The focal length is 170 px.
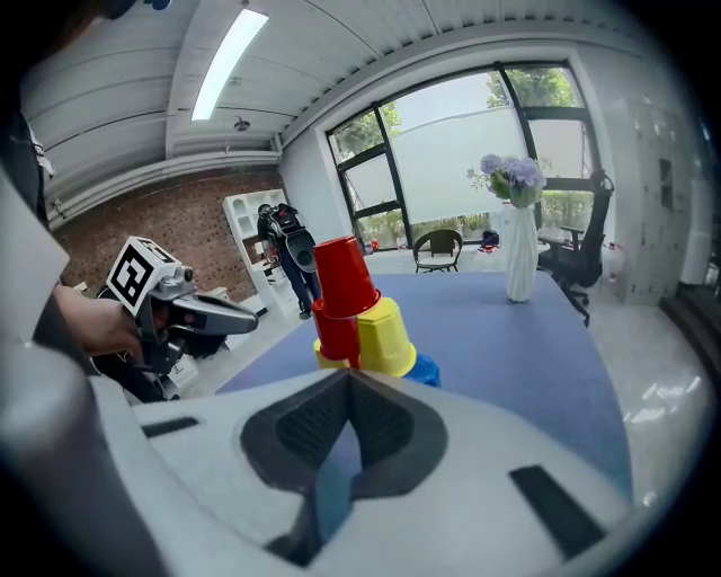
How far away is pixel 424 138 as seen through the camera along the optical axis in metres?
1.652

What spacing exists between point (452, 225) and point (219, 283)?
3.439 metres

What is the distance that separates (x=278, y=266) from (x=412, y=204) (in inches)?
79.37

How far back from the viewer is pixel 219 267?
2171mm

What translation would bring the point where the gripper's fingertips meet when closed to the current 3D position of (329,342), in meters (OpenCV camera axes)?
(-0.021, 0.018, 0.110)

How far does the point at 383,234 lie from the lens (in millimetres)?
2689

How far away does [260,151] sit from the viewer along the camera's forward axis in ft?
6.913

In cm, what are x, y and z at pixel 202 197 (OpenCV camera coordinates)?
(-219.3, -133.9, 184.9)

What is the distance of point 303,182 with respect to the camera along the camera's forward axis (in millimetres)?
2650

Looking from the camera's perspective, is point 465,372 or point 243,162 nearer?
point 465,372

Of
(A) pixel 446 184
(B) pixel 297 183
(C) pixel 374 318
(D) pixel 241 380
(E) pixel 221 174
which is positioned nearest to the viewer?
(C) pixel 374 318

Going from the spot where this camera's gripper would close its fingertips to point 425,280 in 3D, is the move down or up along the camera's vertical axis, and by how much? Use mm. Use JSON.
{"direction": "up", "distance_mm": 82}

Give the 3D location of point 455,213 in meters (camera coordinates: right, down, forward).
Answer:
(1.360, -0.973, 1.901)

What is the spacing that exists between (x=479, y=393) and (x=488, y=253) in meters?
1.700

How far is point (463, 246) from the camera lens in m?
1.951

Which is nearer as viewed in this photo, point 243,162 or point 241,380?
point 241,380

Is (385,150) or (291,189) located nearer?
(385,150)

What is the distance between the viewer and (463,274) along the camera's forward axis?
20.16 inches

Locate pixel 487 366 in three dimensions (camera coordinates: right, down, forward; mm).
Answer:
(217, 125, 214)

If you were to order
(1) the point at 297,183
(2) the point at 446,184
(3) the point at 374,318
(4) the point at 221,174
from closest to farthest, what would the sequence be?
1. (3) the point at 374,318
2. (2) the point at 446,184
3. (4) the point at 221,174
4. (1) the point at 297,183

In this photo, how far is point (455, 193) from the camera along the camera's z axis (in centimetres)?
178.3

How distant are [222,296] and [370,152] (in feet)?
9.139

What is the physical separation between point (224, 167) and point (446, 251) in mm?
3460

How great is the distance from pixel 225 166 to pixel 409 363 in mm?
3352

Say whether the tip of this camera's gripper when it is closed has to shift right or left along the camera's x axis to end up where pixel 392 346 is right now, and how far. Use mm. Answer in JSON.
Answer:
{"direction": "right", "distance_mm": 50}

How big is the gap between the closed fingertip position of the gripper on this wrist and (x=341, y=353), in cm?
11.2

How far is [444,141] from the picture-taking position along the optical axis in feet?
5.084
